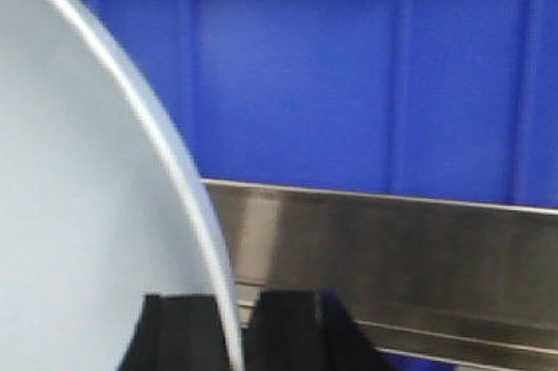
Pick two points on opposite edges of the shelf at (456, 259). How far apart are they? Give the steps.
Real size ≈ 9.9 cm
Edges: (447, 362), (461, 203)
Size in the image = √((461 - 447)² + (362 - 203)²) = 160 px
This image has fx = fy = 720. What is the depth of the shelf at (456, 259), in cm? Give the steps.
Distance from the camera = focal length · real size / size in the image = 720 · 9.9 / 160 = 44.5 cm
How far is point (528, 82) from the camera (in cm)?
37.3
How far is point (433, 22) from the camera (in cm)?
38.5
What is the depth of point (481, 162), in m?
0.394
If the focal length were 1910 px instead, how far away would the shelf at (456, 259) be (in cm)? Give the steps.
Distance from the camera = focal length · real size / size in the image = 1910 · 9.9 / 160 = 118.2 cm
